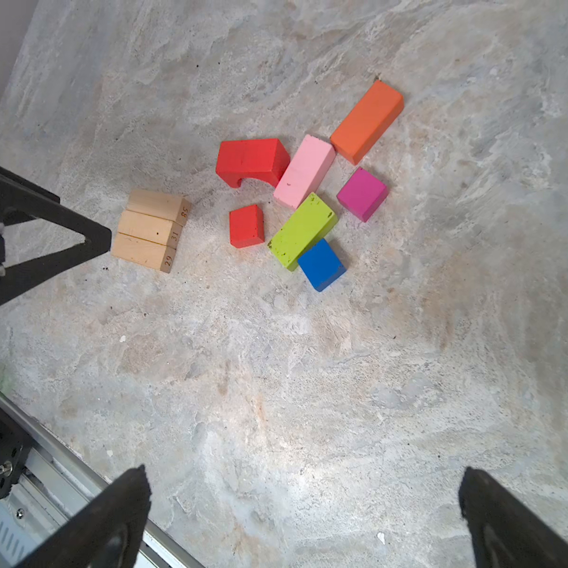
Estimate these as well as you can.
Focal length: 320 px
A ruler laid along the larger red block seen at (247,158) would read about 7 cm.
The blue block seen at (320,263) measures 3 cm across.
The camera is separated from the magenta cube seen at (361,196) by 26 cm.
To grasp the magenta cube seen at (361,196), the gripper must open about 3 cm.
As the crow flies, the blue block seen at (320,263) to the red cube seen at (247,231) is 8 cm.
